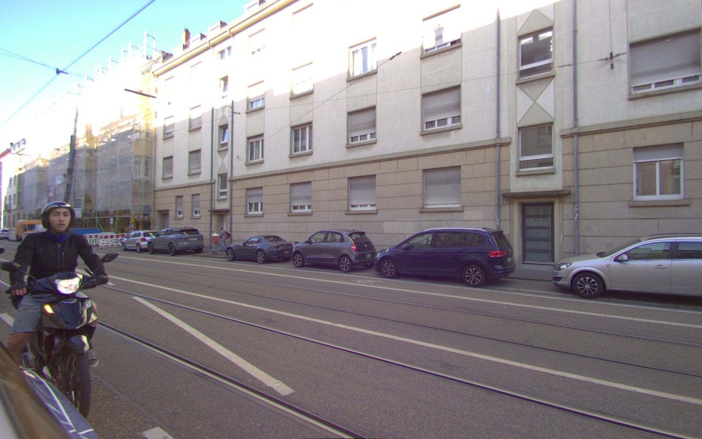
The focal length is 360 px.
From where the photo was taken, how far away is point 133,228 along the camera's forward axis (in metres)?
29.4

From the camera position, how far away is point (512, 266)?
34.1ft

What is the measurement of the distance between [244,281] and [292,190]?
11.0m

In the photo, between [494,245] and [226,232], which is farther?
[226,232]

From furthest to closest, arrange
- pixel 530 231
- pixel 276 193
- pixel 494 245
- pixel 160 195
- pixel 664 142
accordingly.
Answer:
pixel 160 195
pixel 276 193
pixel 530 231
pixel 664 142
pixel 494 245

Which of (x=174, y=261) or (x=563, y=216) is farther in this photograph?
(x=174, y=261)

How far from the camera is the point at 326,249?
1392 centimetres

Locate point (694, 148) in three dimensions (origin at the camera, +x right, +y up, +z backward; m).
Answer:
(9.96, 1.94, -10.41)

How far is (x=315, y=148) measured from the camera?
19.7m

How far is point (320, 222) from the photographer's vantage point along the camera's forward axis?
19288mm

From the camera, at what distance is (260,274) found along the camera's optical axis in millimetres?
12169

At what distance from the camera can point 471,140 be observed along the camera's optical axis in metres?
14.4

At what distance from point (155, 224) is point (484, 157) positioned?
90.4 ft

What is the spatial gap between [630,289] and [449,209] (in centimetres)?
719

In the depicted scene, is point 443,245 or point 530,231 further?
point 530,231

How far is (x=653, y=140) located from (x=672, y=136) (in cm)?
45

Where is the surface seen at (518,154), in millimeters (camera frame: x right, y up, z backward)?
(6318, 2245, -13341)

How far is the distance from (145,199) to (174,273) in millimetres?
23294

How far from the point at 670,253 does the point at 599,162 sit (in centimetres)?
391

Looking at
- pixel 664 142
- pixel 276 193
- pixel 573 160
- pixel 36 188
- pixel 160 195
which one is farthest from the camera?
pixel 36 188

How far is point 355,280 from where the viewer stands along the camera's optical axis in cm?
1110

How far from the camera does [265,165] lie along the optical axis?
22.2 meters

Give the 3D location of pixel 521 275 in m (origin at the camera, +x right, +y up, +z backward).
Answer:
(5.62, -1.78, -11.65)
